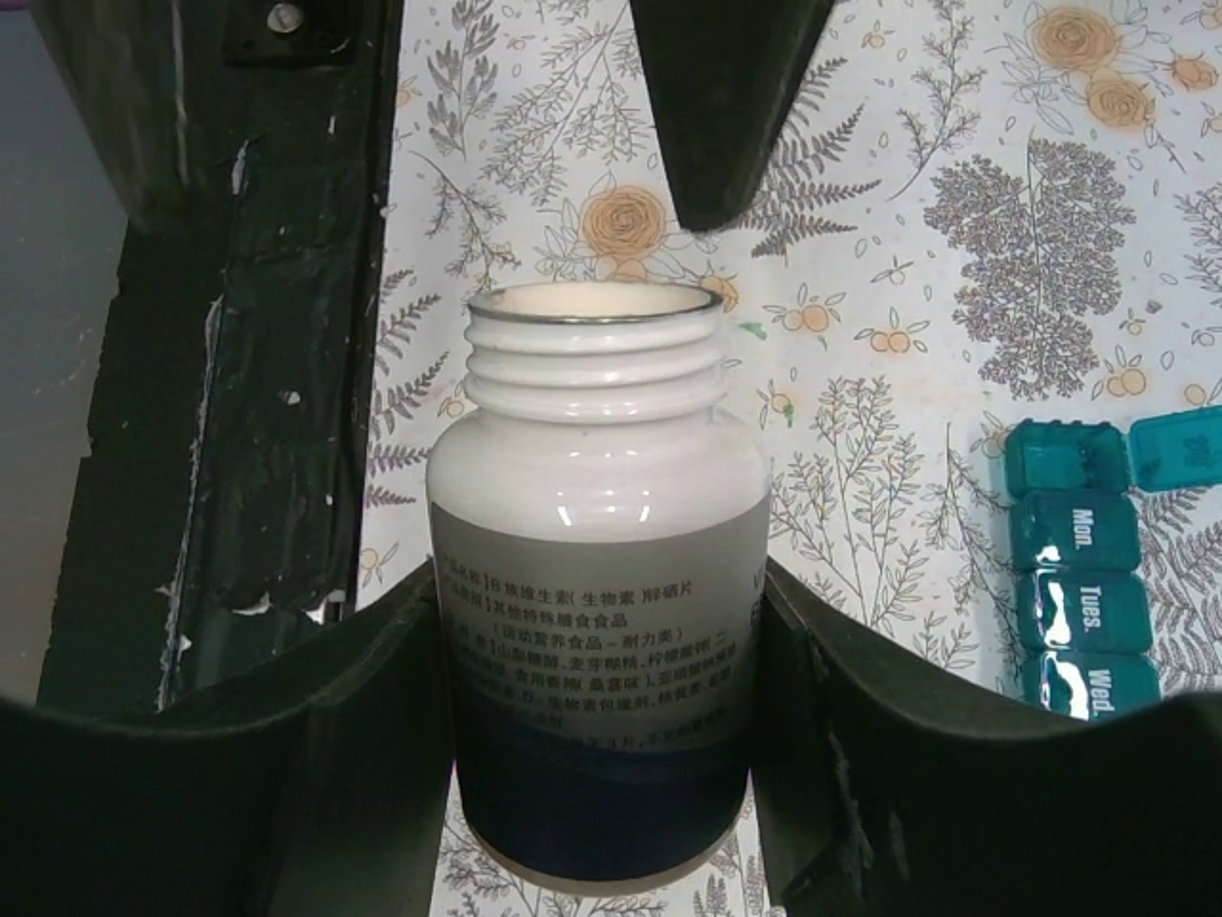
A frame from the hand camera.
Q1. To grasp the teal box at x=1072, y=610, what opening width is needed, in mm? No need to be exact.
A1. Roughly 27 mm.

Q2. Which is the closer of the two, the teal box at x=1072, y=610 or the bottle at x=600, y=495?
A2. That's the bottle.

